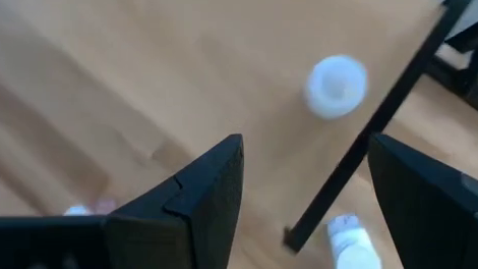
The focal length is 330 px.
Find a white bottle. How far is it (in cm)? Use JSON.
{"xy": [356, 257], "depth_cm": 28.6}
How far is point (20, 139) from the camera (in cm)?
39.8
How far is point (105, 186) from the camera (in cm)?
38.6
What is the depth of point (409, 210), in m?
0.08
